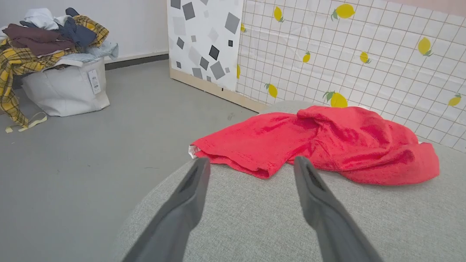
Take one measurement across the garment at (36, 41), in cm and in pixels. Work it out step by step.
True span ≈ 9.9 cm
Opposite edges: (34, 55), (40, 28)
Span in the image = √((40 - 34)² + (55 - 28)²) = 28 px
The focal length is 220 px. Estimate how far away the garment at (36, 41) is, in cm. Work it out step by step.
Depth = focal length × true span / span in the image = 220 × 9.9 / 28 = 77.8 cm
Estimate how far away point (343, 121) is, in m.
0.321
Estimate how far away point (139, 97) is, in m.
1.174
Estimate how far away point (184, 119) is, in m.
1.045
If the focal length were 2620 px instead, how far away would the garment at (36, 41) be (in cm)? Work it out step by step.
Depth = focal length × true span / span in the image = 2620 × 9.9 / 28 = 926.4 cm
